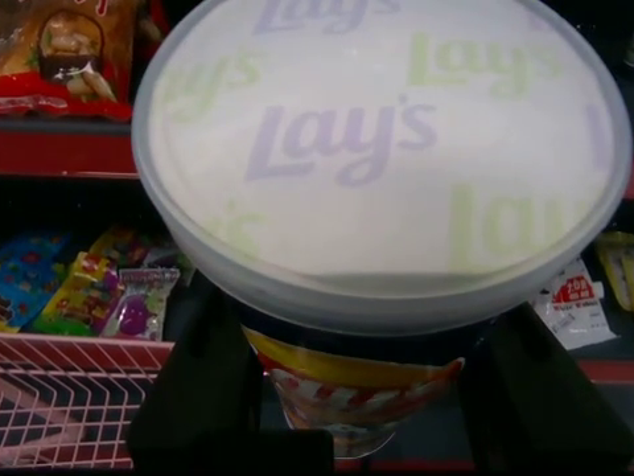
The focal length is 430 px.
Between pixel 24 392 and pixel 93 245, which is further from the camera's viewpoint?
pixel 93 245

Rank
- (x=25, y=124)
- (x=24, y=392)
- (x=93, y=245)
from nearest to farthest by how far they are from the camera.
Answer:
(x=25, y=124) < (x=24, y=392) < (x=93, y=245)

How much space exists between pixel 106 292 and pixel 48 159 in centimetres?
40.8

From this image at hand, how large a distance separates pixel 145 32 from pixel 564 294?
0.773 meters

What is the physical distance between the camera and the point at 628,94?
481 mm

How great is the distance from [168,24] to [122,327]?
1.542 ft

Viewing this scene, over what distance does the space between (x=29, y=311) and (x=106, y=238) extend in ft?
0.610

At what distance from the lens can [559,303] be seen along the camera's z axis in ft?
2.434

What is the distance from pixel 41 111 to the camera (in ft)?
1.400

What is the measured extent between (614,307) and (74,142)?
0.899 metres

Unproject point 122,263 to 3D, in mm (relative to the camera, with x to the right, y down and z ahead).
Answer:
(-369, 50, 815)

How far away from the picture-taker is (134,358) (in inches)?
19.16

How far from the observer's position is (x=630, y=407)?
1.074 metres

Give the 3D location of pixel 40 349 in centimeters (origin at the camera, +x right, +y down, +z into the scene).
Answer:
(-31.4, 12.7, 48.4)

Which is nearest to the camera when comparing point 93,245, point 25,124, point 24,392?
point 25,124

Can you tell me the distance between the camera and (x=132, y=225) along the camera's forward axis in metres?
0.885

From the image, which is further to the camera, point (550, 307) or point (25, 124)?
point (550, 307)

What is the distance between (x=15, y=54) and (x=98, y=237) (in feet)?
1.636

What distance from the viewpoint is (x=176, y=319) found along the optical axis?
0.738 m

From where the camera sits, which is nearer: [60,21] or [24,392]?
[60,21]

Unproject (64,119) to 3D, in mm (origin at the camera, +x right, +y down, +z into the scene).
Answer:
(-247, -116, 422)

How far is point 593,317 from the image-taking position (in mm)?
739

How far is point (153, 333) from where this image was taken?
27.38 inches
